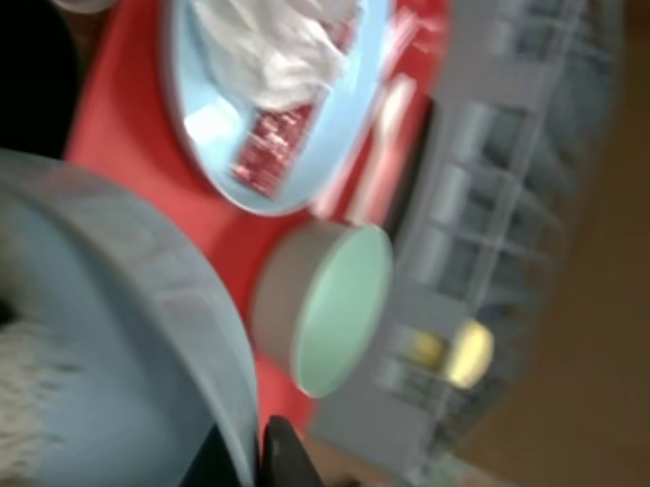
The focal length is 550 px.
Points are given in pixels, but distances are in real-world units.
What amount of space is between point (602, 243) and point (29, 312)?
0.88 metres

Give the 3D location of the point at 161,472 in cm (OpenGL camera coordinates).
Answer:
(-3.9, -5.4, -12.4)

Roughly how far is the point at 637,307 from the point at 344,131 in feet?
2.19

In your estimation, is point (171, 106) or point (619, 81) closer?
point (171, 106)

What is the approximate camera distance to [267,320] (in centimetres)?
32.6

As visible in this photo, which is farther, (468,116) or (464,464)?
(464,464)

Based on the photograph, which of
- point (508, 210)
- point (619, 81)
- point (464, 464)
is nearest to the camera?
point (508, 210)

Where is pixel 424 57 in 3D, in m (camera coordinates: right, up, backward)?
(0.077, 0.148, -0.446)

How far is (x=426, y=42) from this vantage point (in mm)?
443

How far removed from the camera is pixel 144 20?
0.709 ft

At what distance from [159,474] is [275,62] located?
0.606ft

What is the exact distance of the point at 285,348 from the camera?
317 millimetres

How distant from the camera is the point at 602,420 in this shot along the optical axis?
2.784ft

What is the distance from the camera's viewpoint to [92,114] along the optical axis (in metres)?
0.21

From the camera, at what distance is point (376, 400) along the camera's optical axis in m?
0.47

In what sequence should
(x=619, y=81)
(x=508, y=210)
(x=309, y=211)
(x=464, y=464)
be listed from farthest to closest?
(x=464, y=464) > (x=619, y=81) > (x=508, y=210) > (x=309, y=211)

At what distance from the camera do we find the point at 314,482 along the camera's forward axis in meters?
0.07

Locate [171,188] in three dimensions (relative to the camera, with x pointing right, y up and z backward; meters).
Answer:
(-0.075, 0.027, -0.258)

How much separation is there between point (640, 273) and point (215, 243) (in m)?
0.75

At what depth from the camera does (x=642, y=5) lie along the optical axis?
0.80 metres

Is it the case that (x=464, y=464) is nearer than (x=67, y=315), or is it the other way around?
(x=67, y=315)

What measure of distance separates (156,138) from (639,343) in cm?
81.6

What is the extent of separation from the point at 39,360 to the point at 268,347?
20.9 cm
